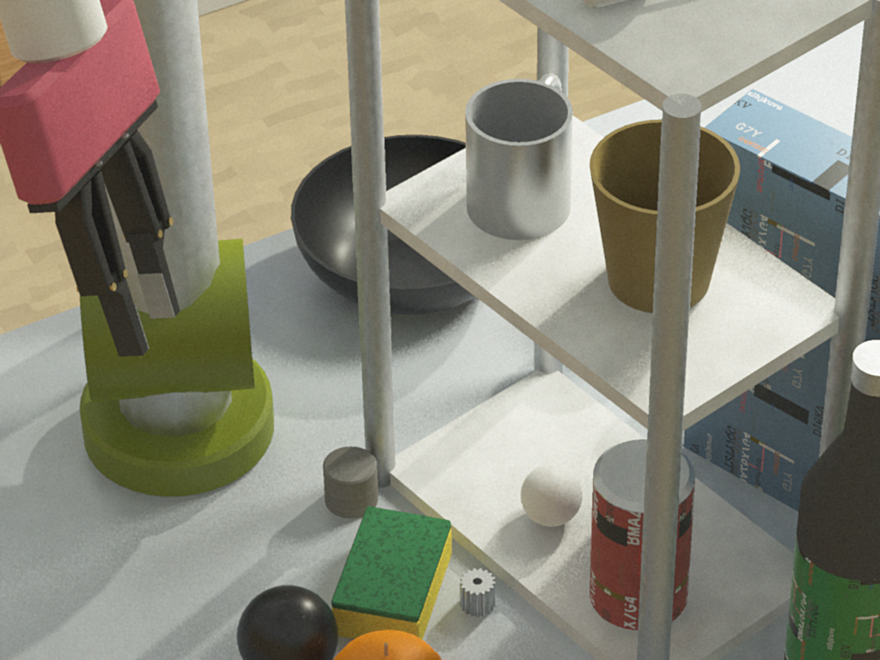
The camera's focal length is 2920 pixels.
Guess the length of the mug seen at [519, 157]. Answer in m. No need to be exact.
0.1 meters.
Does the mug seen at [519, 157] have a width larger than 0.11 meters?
No.
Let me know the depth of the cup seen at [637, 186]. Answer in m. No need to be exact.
1.8 meters.
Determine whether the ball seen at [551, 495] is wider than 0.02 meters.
Yes.
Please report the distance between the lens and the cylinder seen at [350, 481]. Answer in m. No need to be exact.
2.0 meters.
